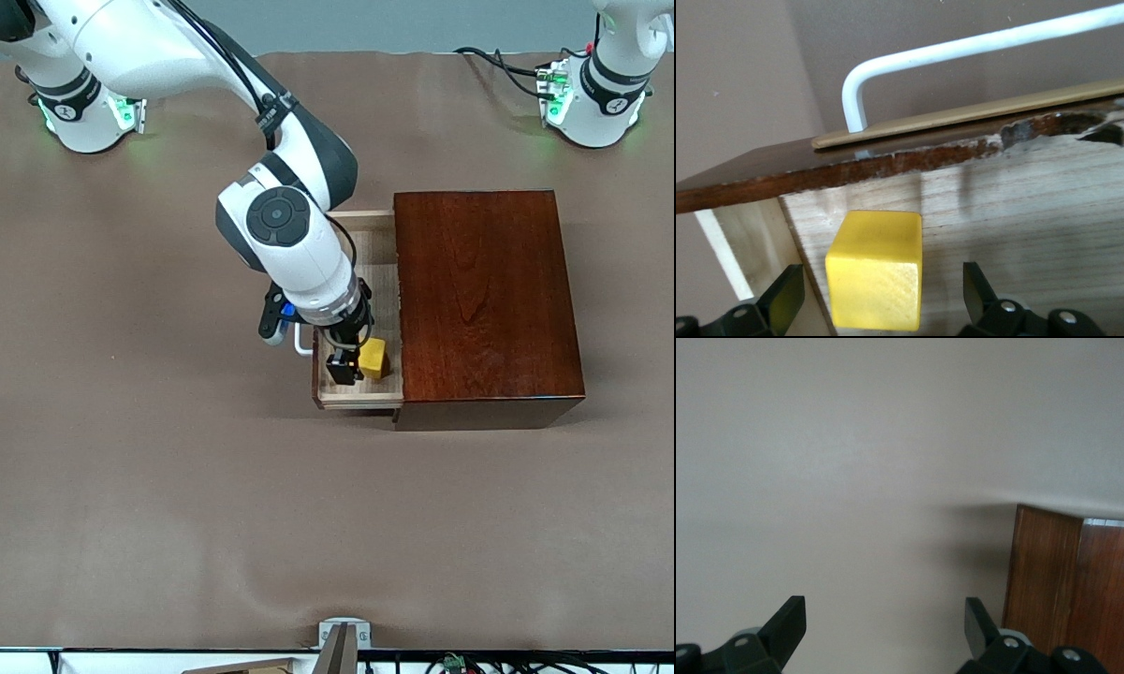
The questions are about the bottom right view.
### In which direction and by how much should the end effector translate sideways to align with the wooden box at (1058, 583)? Tell me briefly.
Should be 21.5 cm right.

### Along the tool's pointing axis, how far past the tip is the wooden box at (1058, 583)? Answer in a sentence.
I'd say 18.8 cm.

